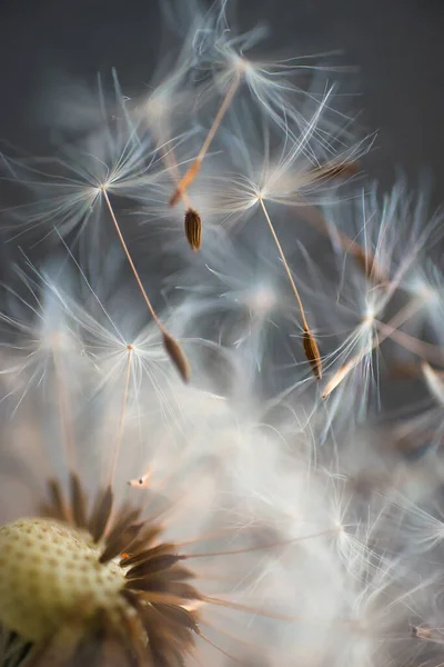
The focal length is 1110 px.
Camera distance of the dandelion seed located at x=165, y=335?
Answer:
70 millimeters.
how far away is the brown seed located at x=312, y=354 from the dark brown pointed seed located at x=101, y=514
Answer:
17 millimeters.
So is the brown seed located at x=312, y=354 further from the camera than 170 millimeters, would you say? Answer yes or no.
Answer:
No.
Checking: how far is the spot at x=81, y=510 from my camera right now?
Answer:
72 millimeters.
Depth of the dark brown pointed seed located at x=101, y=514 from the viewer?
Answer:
71 millimeters.
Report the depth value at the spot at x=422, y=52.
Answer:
90 millimeters.
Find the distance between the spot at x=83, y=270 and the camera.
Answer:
81 millimeters.
